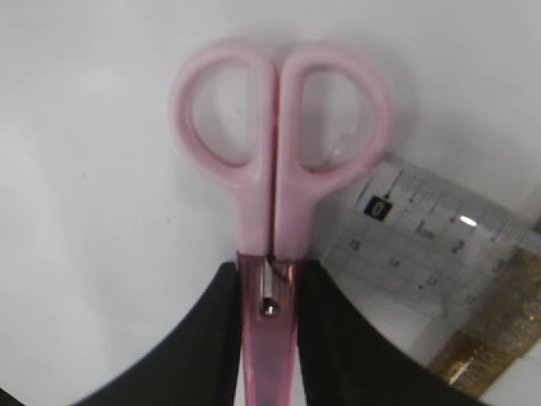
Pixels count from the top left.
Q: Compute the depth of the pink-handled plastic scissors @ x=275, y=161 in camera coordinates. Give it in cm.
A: 10.2cm
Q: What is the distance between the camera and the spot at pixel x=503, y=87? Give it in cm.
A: 9.3cm
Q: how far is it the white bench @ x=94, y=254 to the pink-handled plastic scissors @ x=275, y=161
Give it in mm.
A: 67mm
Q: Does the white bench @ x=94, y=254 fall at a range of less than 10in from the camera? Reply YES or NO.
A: YES
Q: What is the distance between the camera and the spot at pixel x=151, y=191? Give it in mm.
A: 116mm
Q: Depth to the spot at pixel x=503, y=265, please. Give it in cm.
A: 10.6cm
